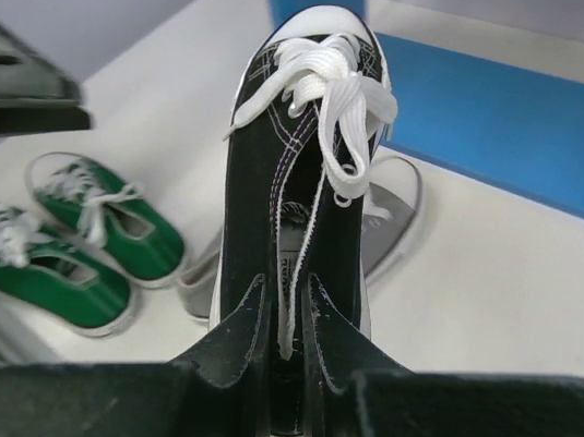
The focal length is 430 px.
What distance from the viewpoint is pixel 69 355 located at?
1.351 ft

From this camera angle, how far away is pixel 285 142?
0.157m

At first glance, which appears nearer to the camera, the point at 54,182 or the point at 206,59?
the point at 54,182

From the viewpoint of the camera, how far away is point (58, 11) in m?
0.673

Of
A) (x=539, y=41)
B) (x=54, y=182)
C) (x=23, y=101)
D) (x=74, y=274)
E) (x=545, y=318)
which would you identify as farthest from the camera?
(x=539, y=41)

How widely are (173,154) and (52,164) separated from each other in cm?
16.3

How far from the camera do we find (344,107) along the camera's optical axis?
15.3 centimetres

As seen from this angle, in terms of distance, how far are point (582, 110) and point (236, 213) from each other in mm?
507

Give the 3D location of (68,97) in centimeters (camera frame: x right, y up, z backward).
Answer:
(-13.3, 7.2, -25.5)

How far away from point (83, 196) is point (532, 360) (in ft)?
1.437

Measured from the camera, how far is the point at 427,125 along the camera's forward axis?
1.681 ft

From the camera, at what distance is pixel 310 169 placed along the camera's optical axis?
0.152 m

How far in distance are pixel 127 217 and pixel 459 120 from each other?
394mm

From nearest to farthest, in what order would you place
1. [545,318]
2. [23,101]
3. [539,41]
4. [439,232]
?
[23,101]
[545,318]
[439,232]
[539,41]

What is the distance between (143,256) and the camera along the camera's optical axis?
1.321 feet

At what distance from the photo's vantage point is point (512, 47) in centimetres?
59.9

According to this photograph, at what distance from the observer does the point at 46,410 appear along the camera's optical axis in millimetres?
31

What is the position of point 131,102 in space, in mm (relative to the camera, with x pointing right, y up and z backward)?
(-238, 172, -639)

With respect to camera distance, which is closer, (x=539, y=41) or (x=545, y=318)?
(x=545, y=318)

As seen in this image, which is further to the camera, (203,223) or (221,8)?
(221,8)

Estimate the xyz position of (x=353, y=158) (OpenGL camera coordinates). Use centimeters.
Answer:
(2.1, 2.1, -15.1)

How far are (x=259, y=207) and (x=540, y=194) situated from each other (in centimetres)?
38.8

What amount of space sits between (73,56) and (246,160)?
693 millimetres
